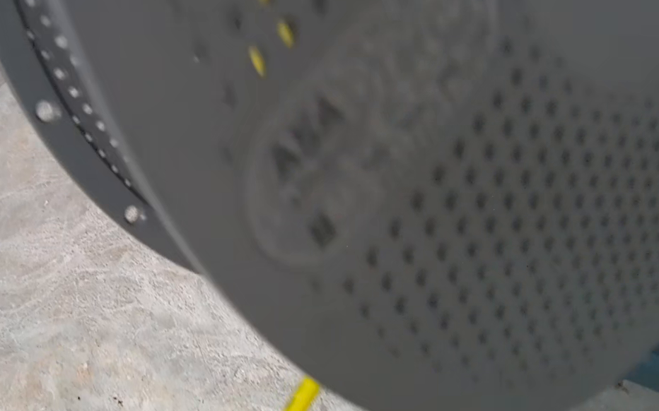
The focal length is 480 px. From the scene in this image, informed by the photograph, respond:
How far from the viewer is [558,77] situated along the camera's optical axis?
87mm

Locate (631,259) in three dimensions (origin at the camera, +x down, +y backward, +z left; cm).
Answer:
(1.0, -11.9, -5.8)

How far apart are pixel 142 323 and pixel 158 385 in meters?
0.048

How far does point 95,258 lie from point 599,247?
1.227 ft

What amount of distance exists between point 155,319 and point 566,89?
343 mm

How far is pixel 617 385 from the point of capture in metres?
0.382

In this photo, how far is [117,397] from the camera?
33.6cm

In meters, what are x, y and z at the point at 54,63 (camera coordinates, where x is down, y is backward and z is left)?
(-0.028, -0.089, 0.057)

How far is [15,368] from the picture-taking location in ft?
1.098

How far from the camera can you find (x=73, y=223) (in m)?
0.395

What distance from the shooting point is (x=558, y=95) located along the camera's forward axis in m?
0.088

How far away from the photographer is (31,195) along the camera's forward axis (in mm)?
405

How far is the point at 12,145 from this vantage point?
42.7 centimetres

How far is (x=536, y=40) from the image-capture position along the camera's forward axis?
8.1cm

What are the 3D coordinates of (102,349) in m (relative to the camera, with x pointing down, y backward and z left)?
(0.110, -0.350, 0.180)
